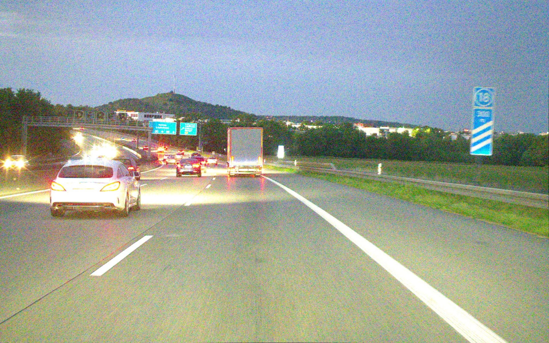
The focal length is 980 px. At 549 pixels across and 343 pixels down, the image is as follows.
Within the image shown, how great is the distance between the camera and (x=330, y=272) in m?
13.0

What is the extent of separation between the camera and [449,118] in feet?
105

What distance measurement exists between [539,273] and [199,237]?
289 inches

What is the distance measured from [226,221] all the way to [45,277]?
36.6ft

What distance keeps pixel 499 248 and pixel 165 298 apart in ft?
25.5

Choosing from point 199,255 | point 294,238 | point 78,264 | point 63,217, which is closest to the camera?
point 78,264

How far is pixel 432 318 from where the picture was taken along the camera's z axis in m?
9.31

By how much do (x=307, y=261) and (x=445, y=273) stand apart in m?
2.27

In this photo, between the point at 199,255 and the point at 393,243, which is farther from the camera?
the point at 393,243

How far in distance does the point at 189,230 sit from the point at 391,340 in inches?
480

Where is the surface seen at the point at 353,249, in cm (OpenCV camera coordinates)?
(134, 135, 1627)

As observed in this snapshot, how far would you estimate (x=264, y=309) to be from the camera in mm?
9803

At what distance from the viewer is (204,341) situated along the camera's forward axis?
26.7ft

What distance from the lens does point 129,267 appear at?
533 inches

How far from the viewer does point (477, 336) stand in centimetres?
840

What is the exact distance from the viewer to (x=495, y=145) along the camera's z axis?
1237 inches

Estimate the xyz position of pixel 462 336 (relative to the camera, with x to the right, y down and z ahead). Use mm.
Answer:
(1611, 1426, 8335)

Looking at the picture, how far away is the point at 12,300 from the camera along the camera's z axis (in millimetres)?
10334

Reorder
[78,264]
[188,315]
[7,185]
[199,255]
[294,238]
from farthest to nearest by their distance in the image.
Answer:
[7,185], [294,238], [199,255], [78,264], [188,315]

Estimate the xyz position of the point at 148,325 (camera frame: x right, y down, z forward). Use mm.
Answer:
(-1126, 1421, 8916)

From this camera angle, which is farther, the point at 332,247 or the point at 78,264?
the point at 332,247

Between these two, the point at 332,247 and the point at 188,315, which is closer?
the point at 188,315

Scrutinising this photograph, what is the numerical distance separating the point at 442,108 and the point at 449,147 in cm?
128
